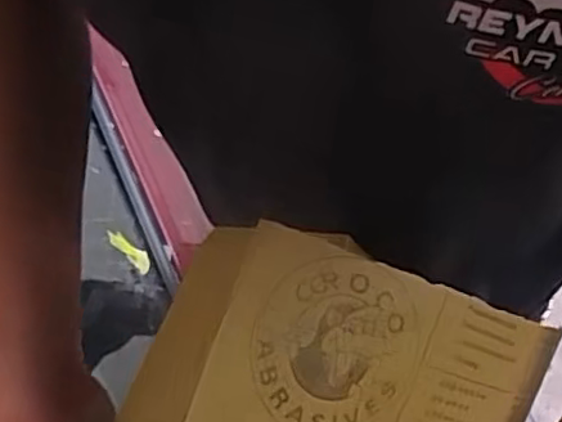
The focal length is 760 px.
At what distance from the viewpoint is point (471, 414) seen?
0.342 metres

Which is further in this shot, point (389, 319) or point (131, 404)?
point (131, 404)

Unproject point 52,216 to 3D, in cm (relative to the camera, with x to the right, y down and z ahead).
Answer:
(-11.5, 0.3, 40.2)

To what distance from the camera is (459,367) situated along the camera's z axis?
1.093 feet

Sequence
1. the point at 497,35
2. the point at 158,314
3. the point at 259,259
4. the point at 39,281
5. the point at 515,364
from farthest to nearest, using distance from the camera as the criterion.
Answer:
the point at 158,314 → the point at 39,281 → the point at 515,364 → the point at 259,259 → the point at 497,35

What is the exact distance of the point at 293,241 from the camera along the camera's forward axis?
0.315 metres

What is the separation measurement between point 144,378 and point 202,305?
4.4 centimetres

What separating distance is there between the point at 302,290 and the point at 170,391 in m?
0.101

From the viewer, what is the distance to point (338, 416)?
314 millimetres

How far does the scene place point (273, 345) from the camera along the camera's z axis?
308mm

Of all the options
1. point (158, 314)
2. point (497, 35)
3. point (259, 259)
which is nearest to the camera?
point (497, 35)

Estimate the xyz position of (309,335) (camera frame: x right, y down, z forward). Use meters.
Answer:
(0.012, 0.050, 0.311)

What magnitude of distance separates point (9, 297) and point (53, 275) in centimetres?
2.6

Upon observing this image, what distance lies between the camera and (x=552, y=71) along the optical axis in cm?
22.7

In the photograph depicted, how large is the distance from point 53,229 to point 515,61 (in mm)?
261

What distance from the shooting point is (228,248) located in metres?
0.397

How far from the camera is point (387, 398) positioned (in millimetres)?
319

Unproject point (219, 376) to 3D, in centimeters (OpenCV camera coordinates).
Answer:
(-2.4, 6.5, 30.4)

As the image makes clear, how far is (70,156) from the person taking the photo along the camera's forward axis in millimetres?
418

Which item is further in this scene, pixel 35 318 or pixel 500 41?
pixel 35 318

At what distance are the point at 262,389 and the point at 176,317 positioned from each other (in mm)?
100

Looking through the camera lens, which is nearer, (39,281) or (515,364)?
(515,364)

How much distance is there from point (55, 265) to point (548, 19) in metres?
0.274
